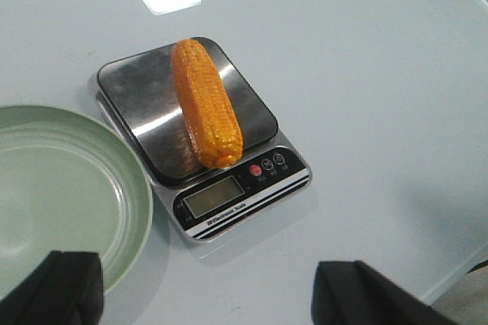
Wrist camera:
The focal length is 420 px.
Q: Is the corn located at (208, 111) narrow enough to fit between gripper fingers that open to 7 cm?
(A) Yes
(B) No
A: (A) Yes
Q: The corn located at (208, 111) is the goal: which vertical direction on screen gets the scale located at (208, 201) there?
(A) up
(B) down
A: (A) up
